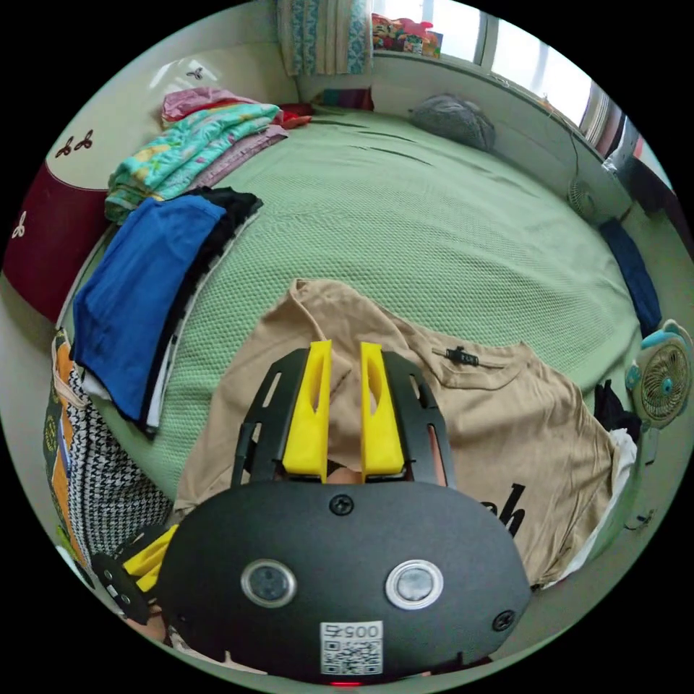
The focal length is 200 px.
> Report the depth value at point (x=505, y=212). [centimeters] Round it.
Maybe 35 cm.
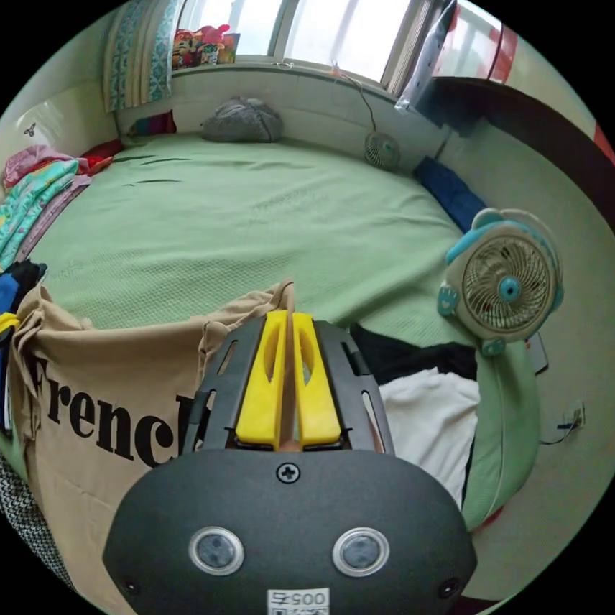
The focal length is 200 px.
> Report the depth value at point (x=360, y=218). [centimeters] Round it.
Maybe 56 cm.
